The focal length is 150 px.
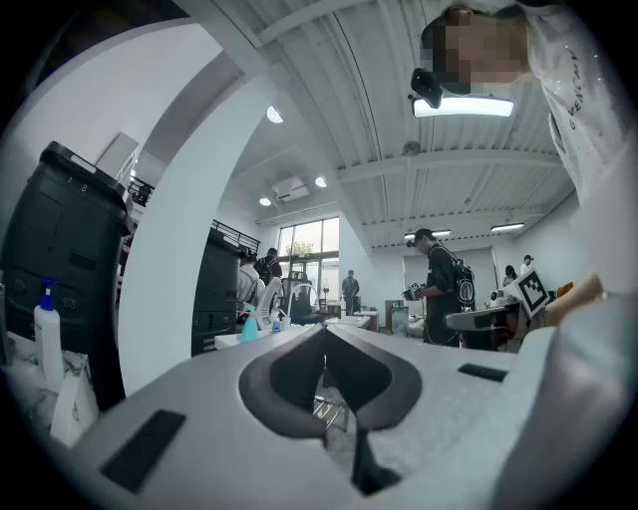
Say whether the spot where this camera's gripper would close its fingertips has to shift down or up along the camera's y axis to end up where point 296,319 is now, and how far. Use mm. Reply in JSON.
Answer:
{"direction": "down", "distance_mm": 852}

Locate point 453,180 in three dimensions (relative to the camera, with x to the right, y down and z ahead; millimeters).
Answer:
(2249, -1230, 1923)

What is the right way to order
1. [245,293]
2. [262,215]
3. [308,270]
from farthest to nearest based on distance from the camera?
1. [262,215]
2. [308,270]
3. [245,293]

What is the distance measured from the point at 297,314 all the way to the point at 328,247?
3.927 meters

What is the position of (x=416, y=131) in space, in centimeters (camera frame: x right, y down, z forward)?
(115.1, -146.3, 134.1)

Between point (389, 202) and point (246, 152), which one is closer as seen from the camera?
point (389, 202)

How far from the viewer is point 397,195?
2.586 meters

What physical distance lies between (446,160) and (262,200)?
6.220 metres

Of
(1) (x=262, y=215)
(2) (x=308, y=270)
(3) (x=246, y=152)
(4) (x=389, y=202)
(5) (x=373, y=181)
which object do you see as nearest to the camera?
(5) (x=373, y=181)

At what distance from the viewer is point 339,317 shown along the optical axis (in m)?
1.842

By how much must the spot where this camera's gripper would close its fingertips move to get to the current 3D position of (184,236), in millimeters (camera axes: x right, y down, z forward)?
(-408, -101, 244)

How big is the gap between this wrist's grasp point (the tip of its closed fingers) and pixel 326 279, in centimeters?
545.5

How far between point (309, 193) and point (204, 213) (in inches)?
229.11

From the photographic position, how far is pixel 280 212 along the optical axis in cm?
650.2

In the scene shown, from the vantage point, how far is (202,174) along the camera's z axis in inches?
15.75

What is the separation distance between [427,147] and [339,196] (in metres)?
1.493

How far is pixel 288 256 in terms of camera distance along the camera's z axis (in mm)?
6507

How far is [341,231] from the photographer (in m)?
5.751

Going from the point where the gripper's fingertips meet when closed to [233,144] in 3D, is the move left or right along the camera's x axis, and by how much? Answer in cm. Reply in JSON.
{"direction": "left", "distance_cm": 37.7}

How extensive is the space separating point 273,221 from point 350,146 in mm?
5808

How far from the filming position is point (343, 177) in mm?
2051

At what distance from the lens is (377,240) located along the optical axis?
4501 mm

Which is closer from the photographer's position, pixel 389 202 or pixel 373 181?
pixel 373 181

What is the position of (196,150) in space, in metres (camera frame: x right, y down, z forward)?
(-0.422, -0.349, 0.367)

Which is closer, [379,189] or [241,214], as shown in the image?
[379,189]

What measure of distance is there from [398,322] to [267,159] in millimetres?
6238

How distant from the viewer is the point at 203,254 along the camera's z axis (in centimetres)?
65.7
